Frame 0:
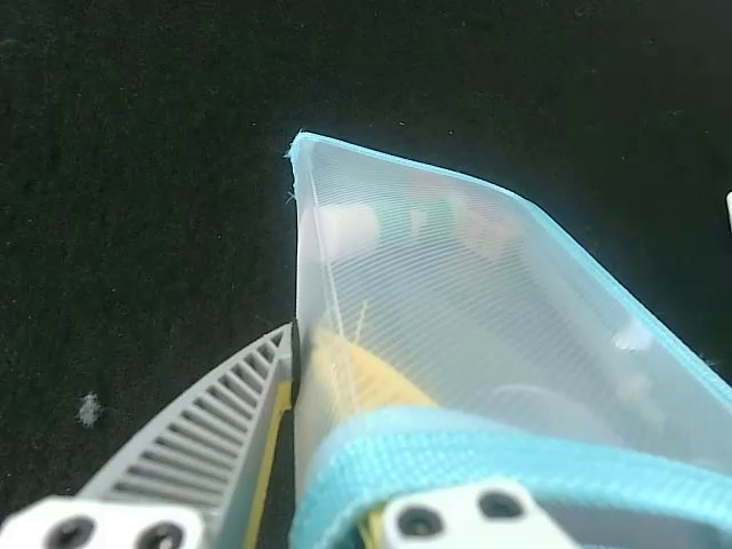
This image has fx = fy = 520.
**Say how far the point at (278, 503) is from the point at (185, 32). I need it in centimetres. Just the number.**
24.9

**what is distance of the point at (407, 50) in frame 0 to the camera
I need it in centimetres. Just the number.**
31.6

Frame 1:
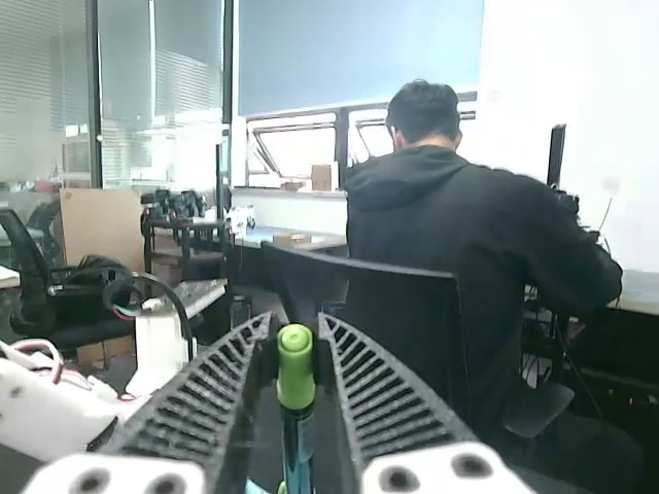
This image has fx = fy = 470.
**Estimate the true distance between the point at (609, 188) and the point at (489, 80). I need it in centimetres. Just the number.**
67.3

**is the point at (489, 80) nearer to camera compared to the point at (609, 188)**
Nope.

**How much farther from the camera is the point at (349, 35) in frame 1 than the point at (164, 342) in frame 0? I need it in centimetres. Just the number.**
224.9

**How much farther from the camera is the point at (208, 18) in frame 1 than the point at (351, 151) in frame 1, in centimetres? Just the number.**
62.8

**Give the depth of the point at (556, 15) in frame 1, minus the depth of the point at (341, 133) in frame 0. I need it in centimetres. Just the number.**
157.3

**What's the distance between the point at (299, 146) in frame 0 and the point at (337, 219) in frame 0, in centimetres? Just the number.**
5.1

